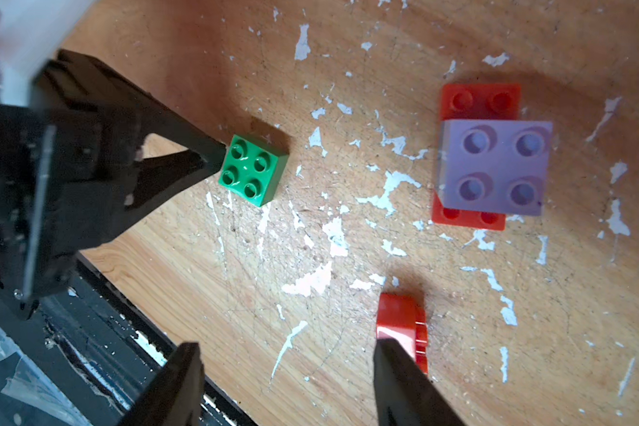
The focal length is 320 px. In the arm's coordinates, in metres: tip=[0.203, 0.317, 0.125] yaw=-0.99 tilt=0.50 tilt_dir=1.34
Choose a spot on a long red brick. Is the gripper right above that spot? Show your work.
Long red brick: pixel (481, 99)
Where the gripper would land: (353, 244)
Gap right in the picture ≈ 0.060 m
Gap up in the picture ≈ 0.077 m
Picture right, in the arm's axes = (cos(yaw), sin(yaw)) = (cos(-0.99), sin(-0.99)) = (0.549, -0.836)
Picture up, in the arm's axes = (-sin(yaw), cos(yaw)) = (0.836, 0.549)
Move = gap right × picture right + gap up × picture up = 0.060 × (0.549, -0.836) + 0.077 × (0.836, 0.549) = (0.097, -0.008) m
Goal = tip + move = (0.203, 0.317) + (0.097, -0.008) = (0.300, 0.309) m
Length of the move = √(0.097² + (-0.008)²) = 0.097 m
Lined up (within 0.02 m)? 0.097 ≥ 0.02, so no
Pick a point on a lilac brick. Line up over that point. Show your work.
Lilac brick: pixel (496, 167)
Where the gripper would land: (353, 244)
Gap right in the picture ≈ 0.060 m
Gap up in the picture ≈ 0.051 m
Picture right, in the arm's axes = (cos(yaw), sin(yaw)) = (cos(-0.99), sin(-0.99)) = (0.549, -0.836)
Picture up, in the arm's axes = (-sin(yaw), cos(yaw)) = (0.836, 0.549)
Move = gap right × picture right + gap up × picture up = 0.060 × (0.549, -0.836) + 0.051 × (0.836, 0.549) = (0.076, -0.022) m
Goal = tip + move = (0.203, 0.317) + (0.076, -0.022) = (0.279, 0.295) m
Length of the move = √(0.076² + (-0.022)²) = 0.079 m
Lined up already (within 0.02 m)? 0.079 ≥ 0.02, so no
